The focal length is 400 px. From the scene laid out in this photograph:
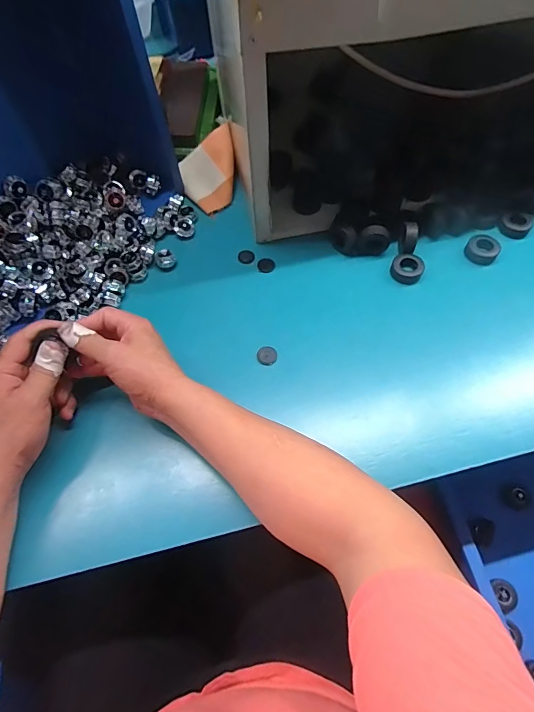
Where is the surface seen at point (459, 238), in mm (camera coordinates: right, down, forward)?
(246, -149, 509)

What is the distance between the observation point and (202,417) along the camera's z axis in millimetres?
339

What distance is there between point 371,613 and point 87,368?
0.331 m

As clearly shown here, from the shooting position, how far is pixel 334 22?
0.325 meters

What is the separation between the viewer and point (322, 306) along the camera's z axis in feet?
1.714

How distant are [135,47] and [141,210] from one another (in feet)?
0.567

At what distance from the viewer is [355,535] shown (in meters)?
0.277

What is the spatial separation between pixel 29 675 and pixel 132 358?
39.8 cm

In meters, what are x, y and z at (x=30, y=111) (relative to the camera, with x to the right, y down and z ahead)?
(-0.278, -0.287, 0.470)

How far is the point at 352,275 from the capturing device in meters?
0.516

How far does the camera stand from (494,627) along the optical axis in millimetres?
221

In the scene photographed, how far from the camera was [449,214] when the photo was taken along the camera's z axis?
486 millimetres

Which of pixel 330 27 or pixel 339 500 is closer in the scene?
pixel 339 500

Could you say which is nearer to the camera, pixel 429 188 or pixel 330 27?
pixel 330 27

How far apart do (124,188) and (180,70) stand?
249 millimetres

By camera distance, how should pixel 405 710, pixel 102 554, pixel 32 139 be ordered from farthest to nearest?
pixel 32 139, pixel 102 554, pixel 405 710

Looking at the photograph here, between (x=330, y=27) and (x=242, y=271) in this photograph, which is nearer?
(x=330, y=27)

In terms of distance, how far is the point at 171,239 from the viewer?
0.527m

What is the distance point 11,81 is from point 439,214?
1.655 feet

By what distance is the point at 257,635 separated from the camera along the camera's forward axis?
18.04 inches

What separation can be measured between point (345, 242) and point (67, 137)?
1.289 ft

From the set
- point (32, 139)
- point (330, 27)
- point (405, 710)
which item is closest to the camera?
point (405, 710)

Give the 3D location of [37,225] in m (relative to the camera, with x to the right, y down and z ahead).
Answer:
(-0.273, -0.155, 0.476)
